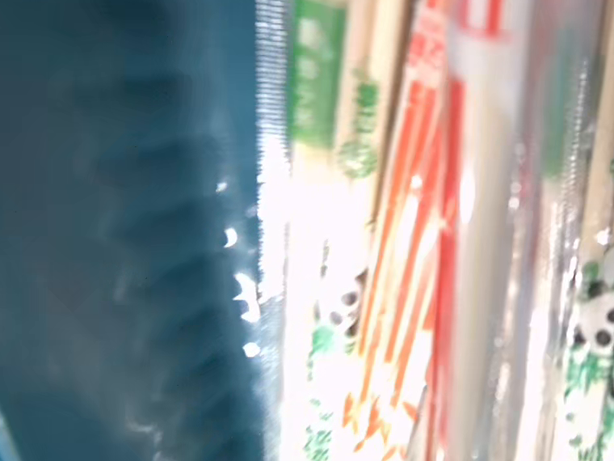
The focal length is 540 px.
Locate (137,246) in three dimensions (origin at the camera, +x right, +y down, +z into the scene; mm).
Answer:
(-37, 4, 138)

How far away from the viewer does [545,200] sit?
89 mm

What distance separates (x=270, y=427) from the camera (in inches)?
6.55

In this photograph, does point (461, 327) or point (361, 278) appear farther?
point (361, 278)

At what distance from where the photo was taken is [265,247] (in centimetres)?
14.9

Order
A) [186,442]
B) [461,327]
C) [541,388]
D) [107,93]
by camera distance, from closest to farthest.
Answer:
[461,327]
[541,388]
[107,93]
[186,442]

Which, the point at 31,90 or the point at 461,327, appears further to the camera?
the point at 31,90

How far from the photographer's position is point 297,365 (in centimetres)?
13.4

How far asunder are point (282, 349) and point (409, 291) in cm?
4.1

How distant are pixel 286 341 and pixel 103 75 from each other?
0.065 meters

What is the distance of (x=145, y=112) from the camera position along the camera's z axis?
132 mm

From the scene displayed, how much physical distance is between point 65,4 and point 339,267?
0.220 feet

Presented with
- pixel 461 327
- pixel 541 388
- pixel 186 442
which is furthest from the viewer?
pixel 186 442

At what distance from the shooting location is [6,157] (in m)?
0.114

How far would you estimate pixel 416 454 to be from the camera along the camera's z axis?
0.427ft

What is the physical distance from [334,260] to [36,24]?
0.065 meters

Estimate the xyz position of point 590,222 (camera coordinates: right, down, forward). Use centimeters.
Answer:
(5.0, -0.2, 8.8)

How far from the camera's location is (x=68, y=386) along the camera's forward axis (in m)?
0.133

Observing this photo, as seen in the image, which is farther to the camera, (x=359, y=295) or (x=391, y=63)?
(x=359, y=295)

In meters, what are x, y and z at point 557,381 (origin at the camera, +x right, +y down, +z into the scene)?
(0.051, 0.029, 0.101)

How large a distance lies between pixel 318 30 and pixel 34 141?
0.187 feet

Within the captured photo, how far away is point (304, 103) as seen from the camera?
0.354 feet

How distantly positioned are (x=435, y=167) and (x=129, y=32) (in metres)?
0.069
